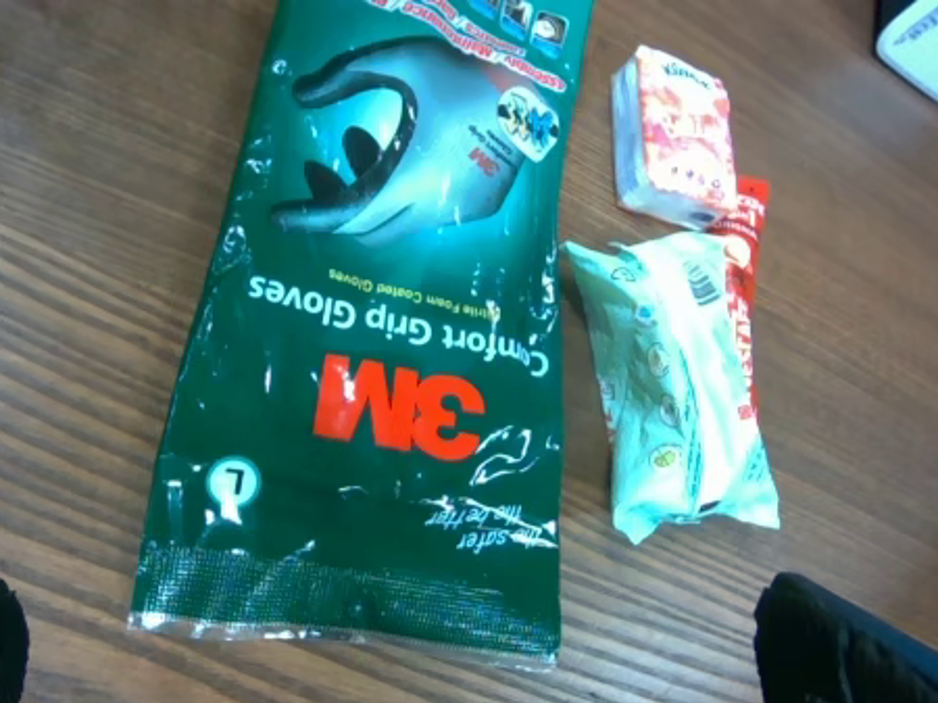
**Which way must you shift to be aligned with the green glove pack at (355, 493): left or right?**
Left.

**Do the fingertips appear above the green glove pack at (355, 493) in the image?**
No.

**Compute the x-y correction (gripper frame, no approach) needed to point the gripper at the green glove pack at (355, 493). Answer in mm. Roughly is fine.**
Left 15 mm / down 57 mm.

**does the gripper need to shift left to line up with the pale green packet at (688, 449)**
No.

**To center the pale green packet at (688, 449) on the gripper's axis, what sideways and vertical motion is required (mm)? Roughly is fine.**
Right 103 mm / down 59 mm.

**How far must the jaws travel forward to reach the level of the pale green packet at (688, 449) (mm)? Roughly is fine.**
137 mm.

